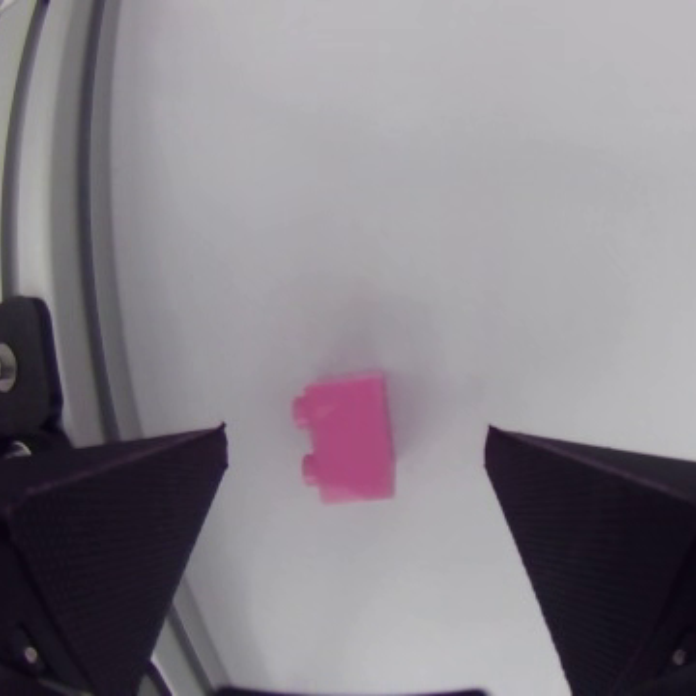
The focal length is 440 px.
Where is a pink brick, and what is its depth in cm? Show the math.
Position in the image: (347, 435)
Edge pixels: (311, 442), (391, 433)
Size in the image = √((391 − 311)² + (442 − 433)²) = 81 px
Actual size ≈ 2.0 cm
Distance from the camera = focal length × actual size ÷ size in the image = 440 × 2.0 ÷ 81 = 10.9 cm
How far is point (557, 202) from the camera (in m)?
0.134
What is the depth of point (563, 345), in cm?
13.3
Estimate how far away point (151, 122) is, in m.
0.147
